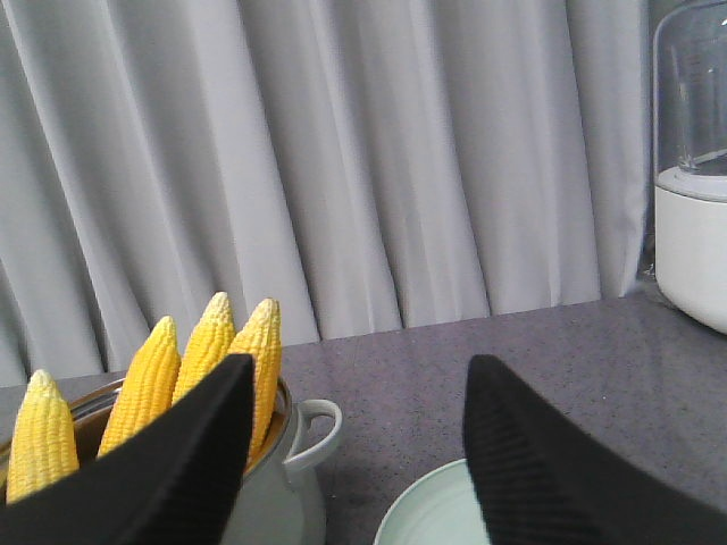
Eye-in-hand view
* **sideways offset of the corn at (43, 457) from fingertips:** 233 millimeters to the left
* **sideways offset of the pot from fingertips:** 54 millimeters to the left
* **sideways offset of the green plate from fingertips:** 61 millimeters to the right
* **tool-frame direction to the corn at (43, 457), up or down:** down
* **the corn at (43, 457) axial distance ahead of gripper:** 237 millimeters
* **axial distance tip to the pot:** 185 millimeters
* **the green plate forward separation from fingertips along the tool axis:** 251 millimeters
